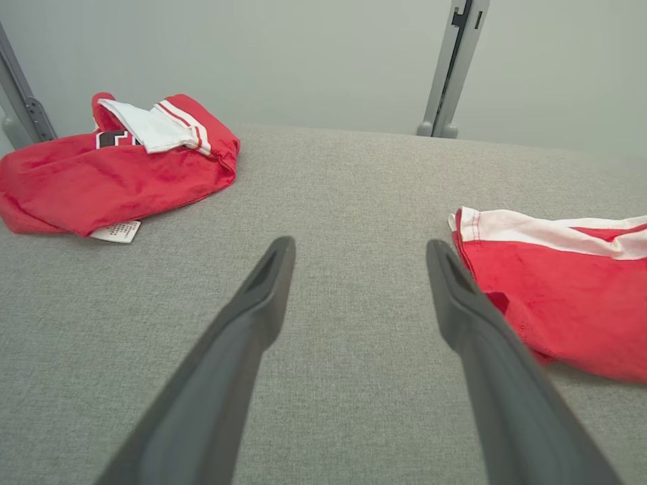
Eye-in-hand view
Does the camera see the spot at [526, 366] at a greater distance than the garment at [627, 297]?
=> no
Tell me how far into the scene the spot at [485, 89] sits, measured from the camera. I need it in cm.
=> roughly 77.5 cm
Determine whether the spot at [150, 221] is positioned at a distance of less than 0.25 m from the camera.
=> no
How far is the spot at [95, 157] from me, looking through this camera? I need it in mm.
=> roughly 330 mm
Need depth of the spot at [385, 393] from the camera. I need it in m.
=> roughly 0.223 m
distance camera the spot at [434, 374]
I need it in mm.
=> roughly 230 mm
